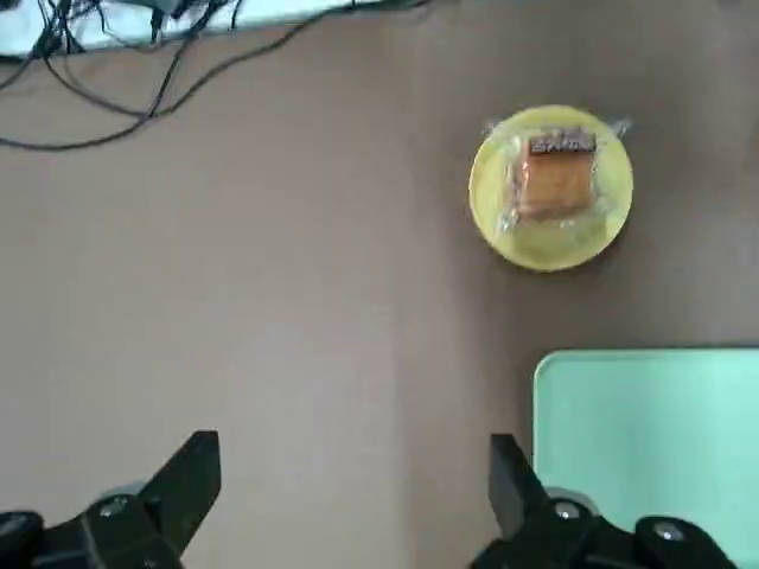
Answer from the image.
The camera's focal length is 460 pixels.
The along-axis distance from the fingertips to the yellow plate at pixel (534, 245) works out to 398 millimeters.
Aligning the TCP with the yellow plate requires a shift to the right.
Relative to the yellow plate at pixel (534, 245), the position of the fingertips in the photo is lower.
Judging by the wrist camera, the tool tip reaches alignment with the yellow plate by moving up.
